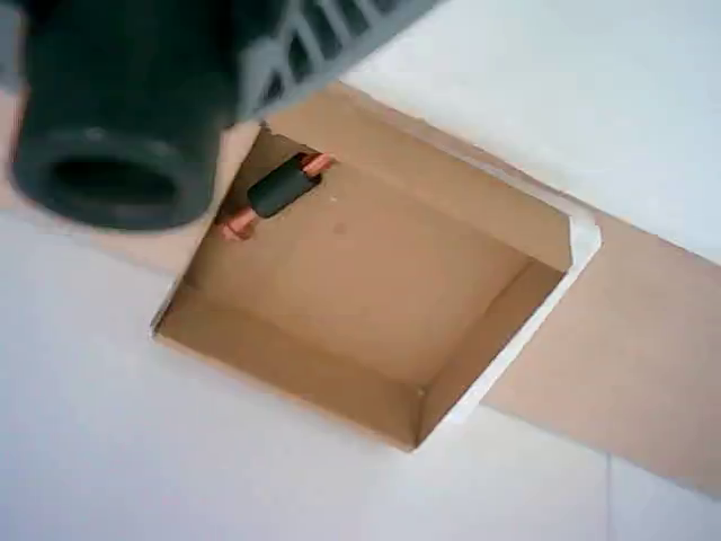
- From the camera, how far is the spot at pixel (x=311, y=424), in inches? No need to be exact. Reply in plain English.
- Around 18 inches.
